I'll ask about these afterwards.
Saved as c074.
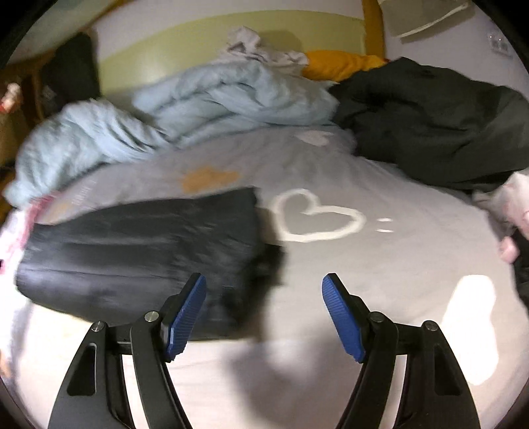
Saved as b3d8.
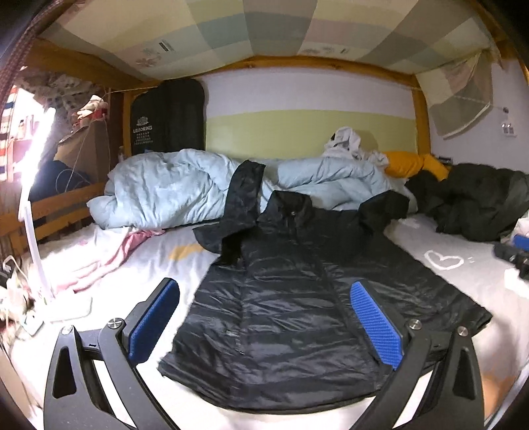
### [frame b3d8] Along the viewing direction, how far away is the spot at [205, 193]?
81.5 cm

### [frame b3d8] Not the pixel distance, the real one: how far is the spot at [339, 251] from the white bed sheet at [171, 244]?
55.5 cm

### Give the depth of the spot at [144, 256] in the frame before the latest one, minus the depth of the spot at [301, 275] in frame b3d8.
-22.2 cm

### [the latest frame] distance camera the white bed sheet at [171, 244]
67.3 cm

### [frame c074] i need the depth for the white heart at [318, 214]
28.7 cm

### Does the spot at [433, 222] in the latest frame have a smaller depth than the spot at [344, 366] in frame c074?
no

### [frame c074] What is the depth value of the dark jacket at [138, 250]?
18.2 cm

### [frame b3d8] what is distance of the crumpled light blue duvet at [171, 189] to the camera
76.9 cm

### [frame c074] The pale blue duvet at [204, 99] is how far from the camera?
55.1 cm

